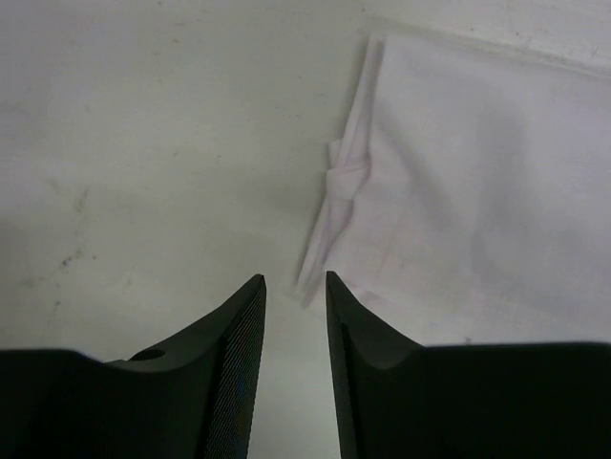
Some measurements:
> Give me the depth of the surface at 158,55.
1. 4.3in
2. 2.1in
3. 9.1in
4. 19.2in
3. 9.1in
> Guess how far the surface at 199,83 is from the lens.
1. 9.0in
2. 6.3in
1. 9.0in
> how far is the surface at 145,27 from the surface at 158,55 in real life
0.7in
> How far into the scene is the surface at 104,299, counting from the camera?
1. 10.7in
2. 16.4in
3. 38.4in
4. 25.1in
1. 10.7in
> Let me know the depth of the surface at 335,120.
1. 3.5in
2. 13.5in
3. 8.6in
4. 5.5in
3. 8.6in
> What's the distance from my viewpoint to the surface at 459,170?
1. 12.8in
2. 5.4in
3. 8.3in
3. 8.3in
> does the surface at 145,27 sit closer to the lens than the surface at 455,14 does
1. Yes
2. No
2. No
